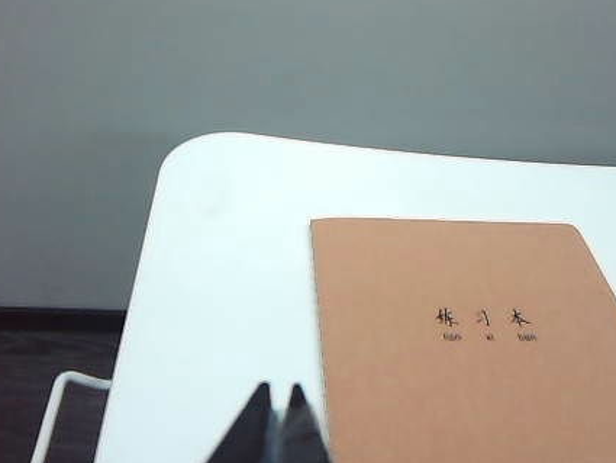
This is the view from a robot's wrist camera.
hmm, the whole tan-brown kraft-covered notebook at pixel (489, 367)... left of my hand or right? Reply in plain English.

Measured against the claw, the whole tan-brown kraft-covered notebook at pixel (489, 367) lies right.

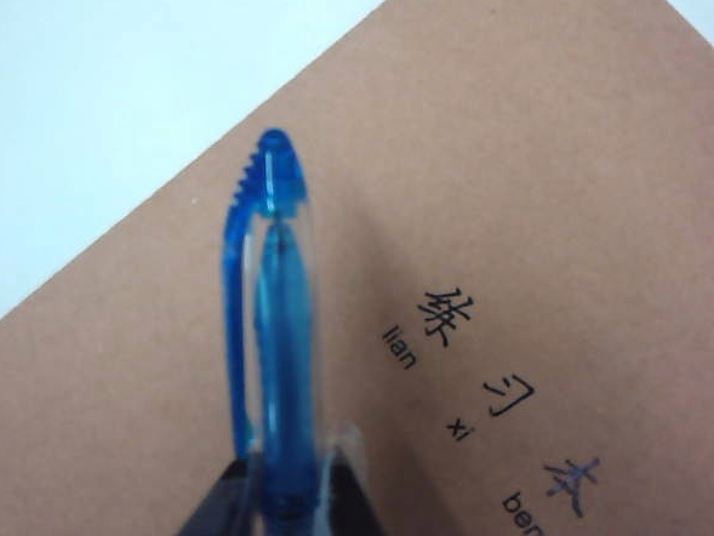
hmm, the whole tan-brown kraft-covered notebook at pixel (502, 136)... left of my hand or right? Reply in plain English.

Measured against the claw, the whole tan-brown kraft-covered notebook at pixel (502, 136) lies right.

